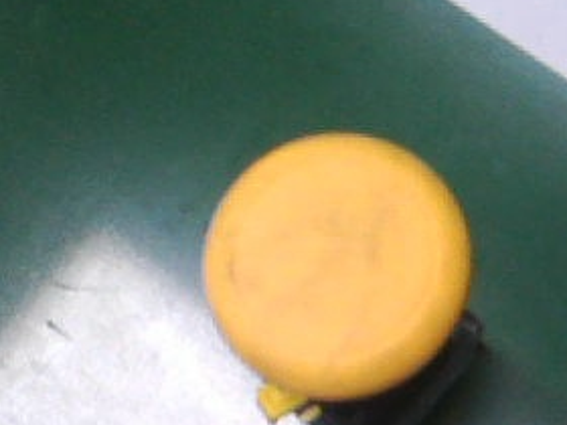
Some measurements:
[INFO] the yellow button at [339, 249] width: 36 millimetres
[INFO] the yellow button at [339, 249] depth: 133 millimetres
